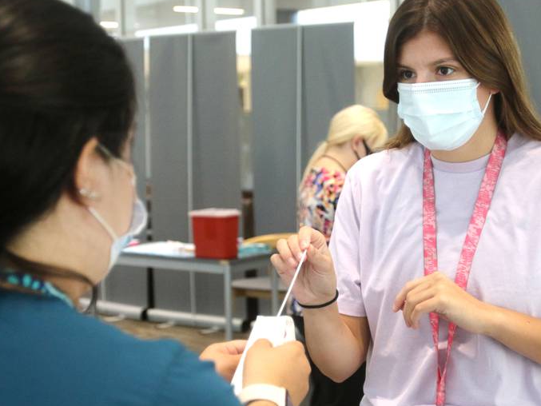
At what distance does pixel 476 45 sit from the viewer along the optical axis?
152 centimetres

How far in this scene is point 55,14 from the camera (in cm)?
84

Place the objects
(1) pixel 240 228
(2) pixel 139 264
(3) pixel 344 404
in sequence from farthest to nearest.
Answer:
(1) pixel 240 228, (2) pixel 139 264, (3) pixel 344 404

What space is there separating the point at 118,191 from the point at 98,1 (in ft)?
24.1

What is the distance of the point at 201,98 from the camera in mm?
6760

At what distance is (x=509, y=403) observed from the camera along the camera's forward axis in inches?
56.8

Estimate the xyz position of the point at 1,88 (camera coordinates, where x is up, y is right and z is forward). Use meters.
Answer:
(0.11, -0.26, 0.79)

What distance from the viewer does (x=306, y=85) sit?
6.17 metres

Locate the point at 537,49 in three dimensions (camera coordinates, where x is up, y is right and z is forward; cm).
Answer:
(95, 165, 511)

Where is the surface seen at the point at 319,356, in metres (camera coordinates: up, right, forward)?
(-0.30, 0.10, 1.63)

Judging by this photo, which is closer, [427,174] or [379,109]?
[427,174]

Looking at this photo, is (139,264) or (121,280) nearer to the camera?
(139,264)

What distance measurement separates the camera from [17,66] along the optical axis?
79 cm

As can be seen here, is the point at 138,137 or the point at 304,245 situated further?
the point at 138,137

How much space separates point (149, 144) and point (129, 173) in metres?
6.24

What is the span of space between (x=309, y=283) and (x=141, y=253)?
13.7ft

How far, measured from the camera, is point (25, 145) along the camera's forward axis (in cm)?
80

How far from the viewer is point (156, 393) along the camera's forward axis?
813 mm

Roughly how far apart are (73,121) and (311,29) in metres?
5.48

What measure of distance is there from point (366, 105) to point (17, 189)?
5570mm

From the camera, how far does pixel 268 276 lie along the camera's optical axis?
21.4 ft

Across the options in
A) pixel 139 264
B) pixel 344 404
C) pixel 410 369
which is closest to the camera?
pixel 410 369

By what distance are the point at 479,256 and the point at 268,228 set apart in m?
4.98
